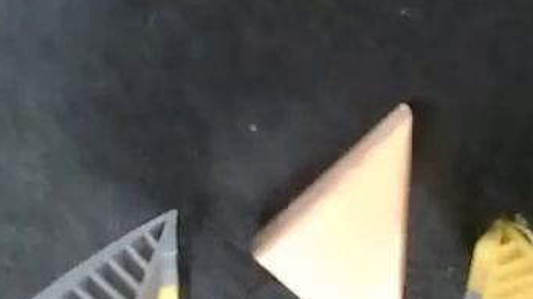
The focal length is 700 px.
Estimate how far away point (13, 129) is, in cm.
13.0
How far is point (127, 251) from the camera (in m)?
0.11
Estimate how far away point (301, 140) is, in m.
0.12
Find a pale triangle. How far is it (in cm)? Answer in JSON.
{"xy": [346, 244], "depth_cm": 12.1}
